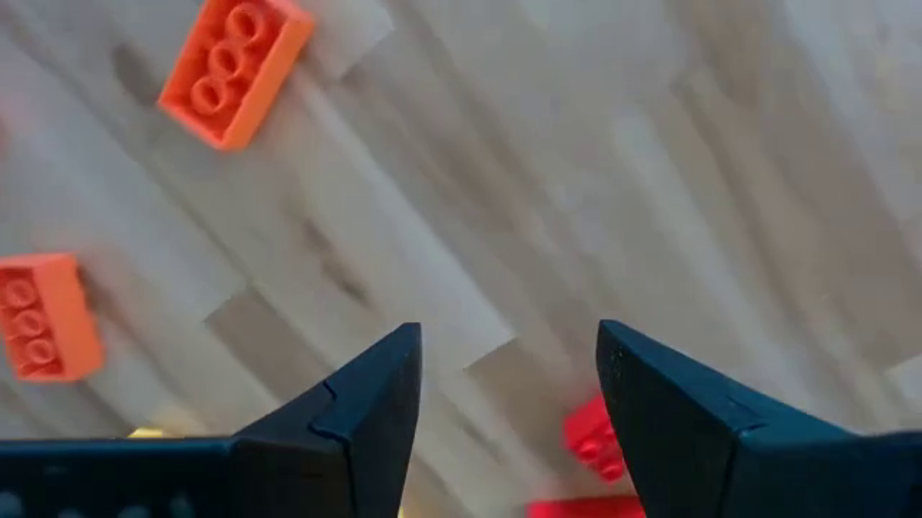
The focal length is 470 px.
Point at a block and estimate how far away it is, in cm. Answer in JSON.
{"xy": [46, 321], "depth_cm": 22.9}
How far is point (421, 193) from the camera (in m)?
0.214
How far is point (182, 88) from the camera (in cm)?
18.9
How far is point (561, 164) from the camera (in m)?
0.204
